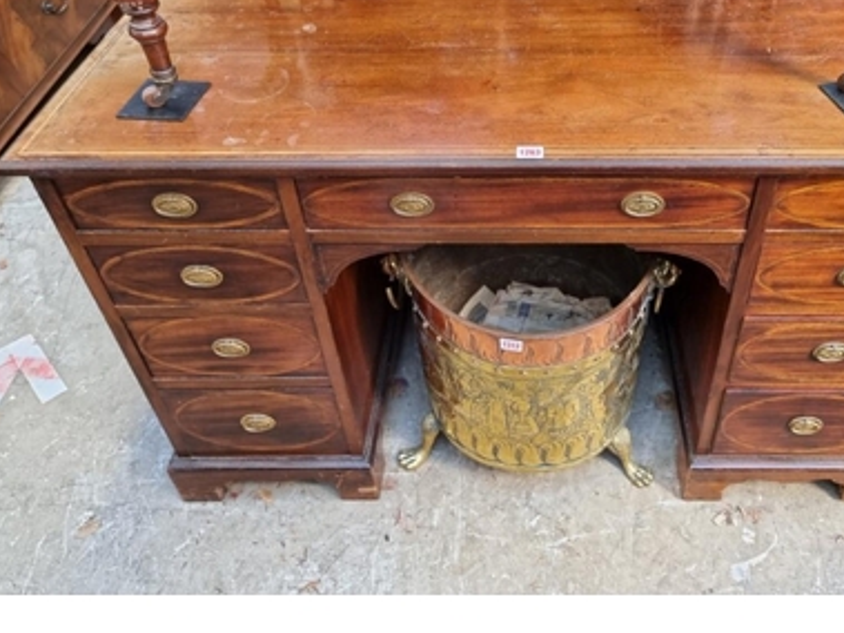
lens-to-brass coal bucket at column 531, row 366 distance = 4 ft
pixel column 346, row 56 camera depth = 4 ft
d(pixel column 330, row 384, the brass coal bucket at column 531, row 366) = 1 ft
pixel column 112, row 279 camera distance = 4 ft
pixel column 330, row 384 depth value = 5 ft
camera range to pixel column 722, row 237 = 4 ft
